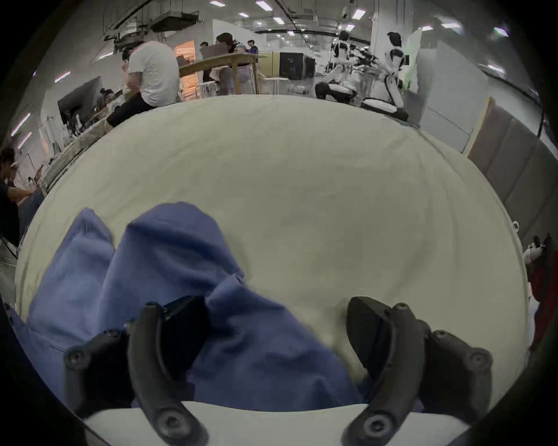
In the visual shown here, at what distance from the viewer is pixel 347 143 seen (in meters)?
0.235

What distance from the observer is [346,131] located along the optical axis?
0.889 ft

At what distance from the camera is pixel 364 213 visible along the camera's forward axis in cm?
14.1

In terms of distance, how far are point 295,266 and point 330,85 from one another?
3.362 meters

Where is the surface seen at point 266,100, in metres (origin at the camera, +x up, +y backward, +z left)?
(0.395, -0.436, 0.039)

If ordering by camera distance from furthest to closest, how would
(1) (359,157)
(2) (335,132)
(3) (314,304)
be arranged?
(2) (335,132)
(1) (359,157)
(3) (314,304)

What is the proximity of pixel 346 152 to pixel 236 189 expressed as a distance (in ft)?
0.546

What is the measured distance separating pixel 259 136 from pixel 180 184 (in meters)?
0.144

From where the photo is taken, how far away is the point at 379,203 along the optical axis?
151 millimetres

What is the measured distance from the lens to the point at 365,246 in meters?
0.120

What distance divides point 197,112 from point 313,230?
49.7 cm

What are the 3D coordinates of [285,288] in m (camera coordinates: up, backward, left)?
(-0.042, -0.101, -0.004)

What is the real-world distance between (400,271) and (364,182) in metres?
0.109

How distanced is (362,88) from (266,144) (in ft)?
11.682

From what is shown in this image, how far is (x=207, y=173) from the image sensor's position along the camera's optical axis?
175mm

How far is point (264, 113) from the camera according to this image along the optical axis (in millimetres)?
325

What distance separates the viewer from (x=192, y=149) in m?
0.216

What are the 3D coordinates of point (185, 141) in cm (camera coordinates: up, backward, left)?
(14.5, -24.0, 16.6)

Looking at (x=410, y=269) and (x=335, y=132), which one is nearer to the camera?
(x=410, y=269)

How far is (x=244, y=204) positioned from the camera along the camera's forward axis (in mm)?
144

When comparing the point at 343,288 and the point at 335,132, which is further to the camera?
the point at 335,132

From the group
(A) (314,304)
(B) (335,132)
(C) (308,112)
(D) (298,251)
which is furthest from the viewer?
(C) (308,112)

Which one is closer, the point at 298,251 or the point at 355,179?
the point at 298,251
